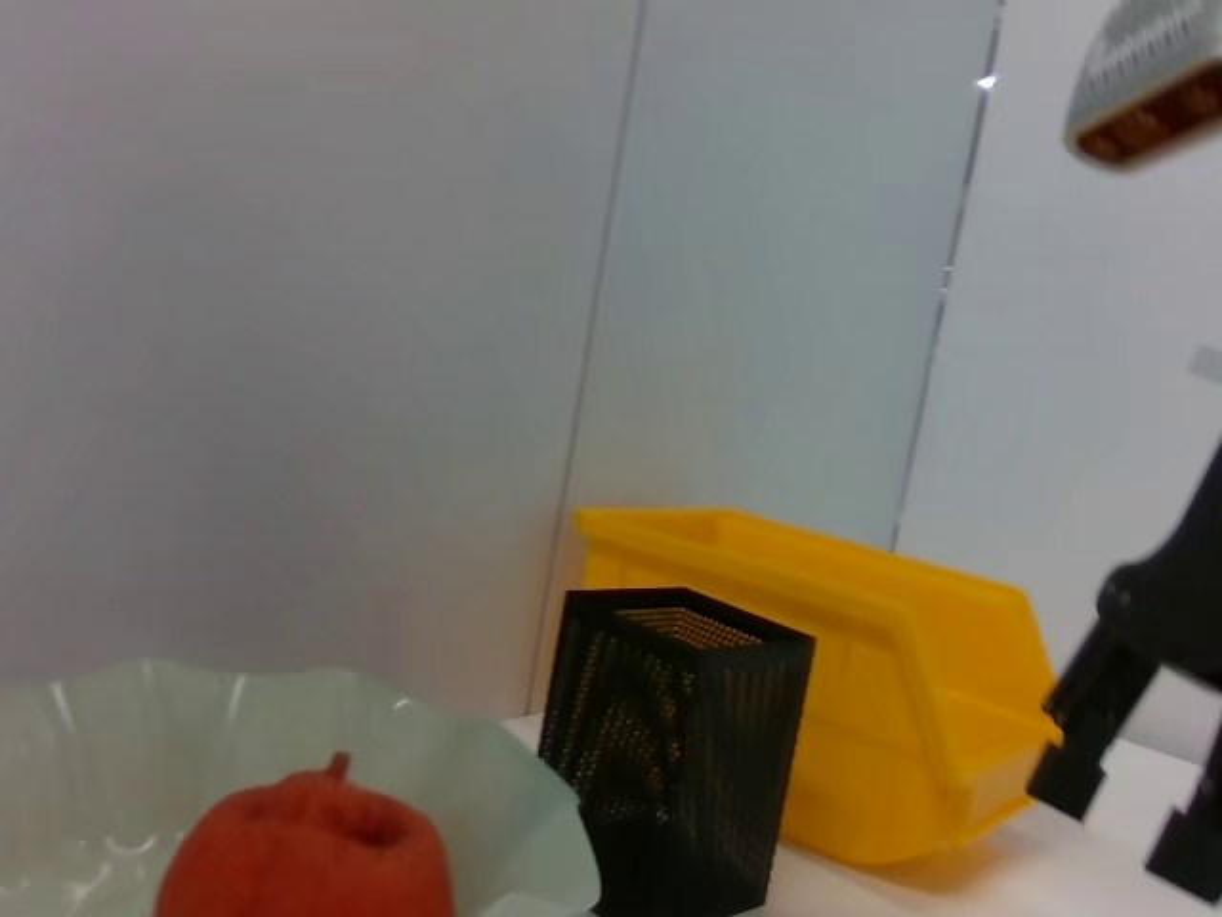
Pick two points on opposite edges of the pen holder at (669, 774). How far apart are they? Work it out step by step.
Actual size ≈ 9.7 cm
Edge pixels: (540, 733), (790, 779)
Size in pixels = √((790 − 540)² + (779 − 733)²) = 254 px
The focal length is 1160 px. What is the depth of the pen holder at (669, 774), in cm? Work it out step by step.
Distance = focal length × actual size / size in pixels = 1160 × 9.7 / 254 = 44.3 cm
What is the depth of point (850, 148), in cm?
75.9
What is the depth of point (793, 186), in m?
0.72
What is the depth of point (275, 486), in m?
0.48
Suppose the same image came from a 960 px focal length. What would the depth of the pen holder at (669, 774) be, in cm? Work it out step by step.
Distance = focal length × actual size / size in pixels = 960 × 9.7 / 254 = 36.7 cm
